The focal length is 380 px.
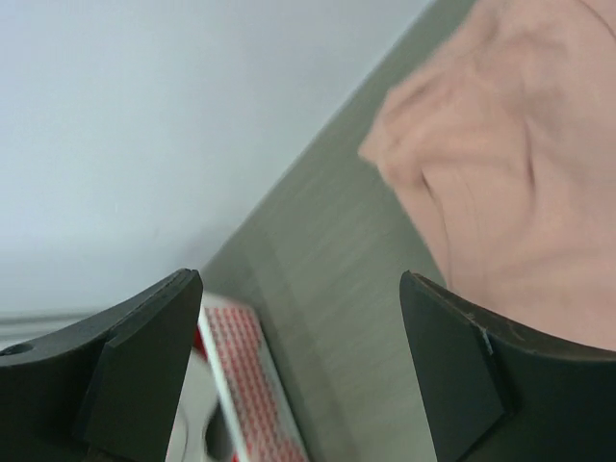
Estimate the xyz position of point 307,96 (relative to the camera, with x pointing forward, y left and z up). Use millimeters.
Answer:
(388, 2, 140)

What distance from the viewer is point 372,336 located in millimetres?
368

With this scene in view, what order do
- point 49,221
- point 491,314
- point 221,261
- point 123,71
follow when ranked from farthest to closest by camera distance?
point 221,261 → point 49,221 → point 123,71 → point 491,314

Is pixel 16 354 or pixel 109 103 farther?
pixel 109 103

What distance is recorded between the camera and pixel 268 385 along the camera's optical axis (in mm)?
438

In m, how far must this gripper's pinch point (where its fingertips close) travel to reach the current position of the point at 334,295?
0.263

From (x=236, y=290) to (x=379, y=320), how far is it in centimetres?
23.9

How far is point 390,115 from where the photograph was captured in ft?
1.198

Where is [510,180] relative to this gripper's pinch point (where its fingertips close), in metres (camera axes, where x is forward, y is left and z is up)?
(0.140, -0.159, 0.059)

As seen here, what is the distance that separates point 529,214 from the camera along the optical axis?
0.914 feet

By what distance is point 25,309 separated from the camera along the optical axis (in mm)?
494

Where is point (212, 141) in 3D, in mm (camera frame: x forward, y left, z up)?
(386, 99, 94)

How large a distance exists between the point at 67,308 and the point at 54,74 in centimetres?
38.1

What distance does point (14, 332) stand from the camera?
496 millimetres

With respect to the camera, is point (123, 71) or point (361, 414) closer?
point (123, 71)

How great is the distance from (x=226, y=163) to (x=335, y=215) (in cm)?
13.4

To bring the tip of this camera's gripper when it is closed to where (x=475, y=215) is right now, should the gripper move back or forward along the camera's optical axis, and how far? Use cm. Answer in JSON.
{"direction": "forward", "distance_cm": 15.6}

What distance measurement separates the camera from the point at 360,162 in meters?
0.393

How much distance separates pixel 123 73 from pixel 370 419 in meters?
0.373

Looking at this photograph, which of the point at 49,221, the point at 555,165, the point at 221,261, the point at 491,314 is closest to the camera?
the point at 491,314

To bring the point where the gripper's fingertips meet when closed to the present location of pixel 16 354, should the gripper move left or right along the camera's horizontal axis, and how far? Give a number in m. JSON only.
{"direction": "left", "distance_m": 0.050}

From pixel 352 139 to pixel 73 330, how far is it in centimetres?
35.4

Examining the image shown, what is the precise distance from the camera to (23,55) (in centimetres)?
25.3

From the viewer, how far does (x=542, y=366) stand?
6.2 centimetres

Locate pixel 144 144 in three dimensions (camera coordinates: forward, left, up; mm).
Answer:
(355, 155, 83)

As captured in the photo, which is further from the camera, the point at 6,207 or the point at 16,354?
the point at 6,207

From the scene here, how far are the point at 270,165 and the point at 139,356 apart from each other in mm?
377
